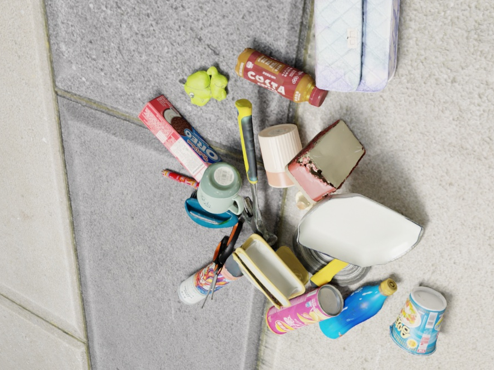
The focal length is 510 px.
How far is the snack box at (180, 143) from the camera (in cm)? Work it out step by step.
Opposite edges: (147, 102), (207, 167)
True size across the view ~ 19.8 cm
Apparent size = sqrt((207 - 147)**2 + (167 - 102)**2) = 88 px
Distance = focal length * true size / apparent size = 510 * 19.8 / 88 = 114.8 cm
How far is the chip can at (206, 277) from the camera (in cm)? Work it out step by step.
Opposite edges: (179, 299), (237, 263)
True size across the view ~ 17.2 cm
Apparent size = sqrt((237 - 179)**2 + (299 - 263)**2) = 68 px
Distance = focal length * true size / apparent size = 510 * 17.2 / 68 = 129.0 cm
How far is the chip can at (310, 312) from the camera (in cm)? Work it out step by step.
Opposite edges: (268, 326), (342, 296)
True size across the view ~ 18.3 cm
Apparent size = sqrt((342 - 268)**2 + (326 - 296)**2) = 80 px
Distance = focal length * true size / apparent size = 510 * 18.3 / 80 = 116.7 cm
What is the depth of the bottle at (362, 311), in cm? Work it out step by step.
Opposite edges: (322, 332), (395, 281)
True size across the view ~ 19.1 cm
Apparent size = sqrt((395 - 322)**2 + (332 - 281)**2) = 89 px
Distance = focal length * true size / apparent size = 510 * 19.1 / 89 = 109.4 cm
